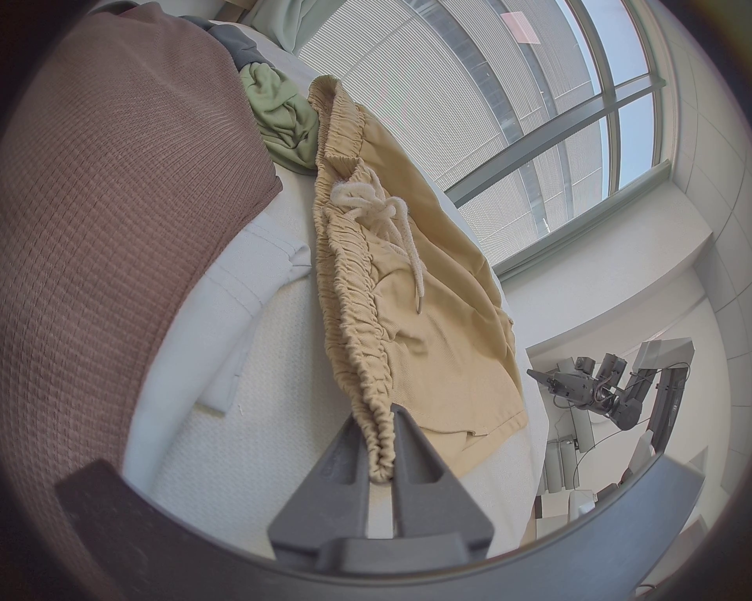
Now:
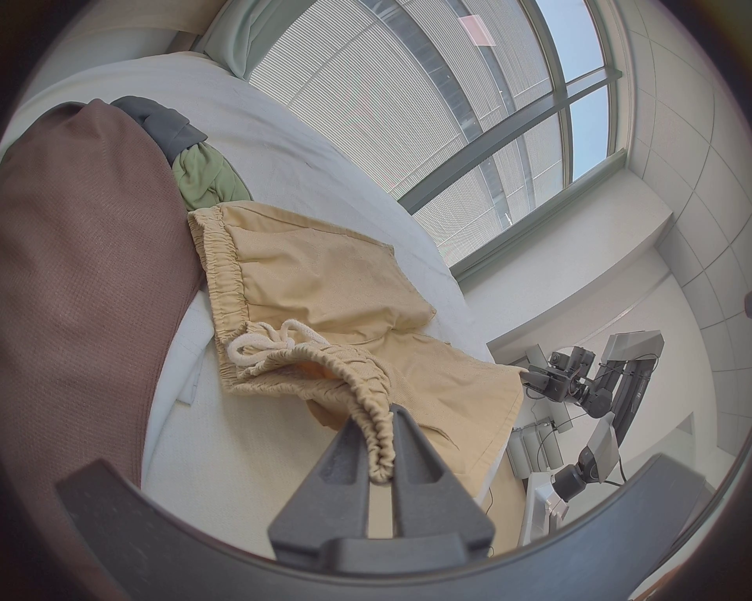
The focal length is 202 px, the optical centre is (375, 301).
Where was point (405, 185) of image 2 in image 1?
[442, 183]
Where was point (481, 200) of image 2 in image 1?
[518, 204]
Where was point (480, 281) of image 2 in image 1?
[517, 286]
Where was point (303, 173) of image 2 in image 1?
hidden
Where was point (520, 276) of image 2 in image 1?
[554, 285]
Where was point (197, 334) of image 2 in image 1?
[258, 272]
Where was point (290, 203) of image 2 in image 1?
hidden
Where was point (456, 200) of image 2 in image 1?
[493, 202]
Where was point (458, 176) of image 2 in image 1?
[497, 177]
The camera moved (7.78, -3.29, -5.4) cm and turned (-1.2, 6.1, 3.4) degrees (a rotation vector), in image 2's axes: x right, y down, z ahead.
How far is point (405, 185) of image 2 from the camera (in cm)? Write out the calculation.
In image 1: (442, 183)
Lens distortion: too large to triangulate
Depth by eye ≈ 136.0 cm
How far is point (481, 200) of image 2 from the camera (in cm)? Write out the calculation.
In image 1: (518, 204)
Lens distortion: too large to triangulate
Depth by eye ≈ 151.7 cm
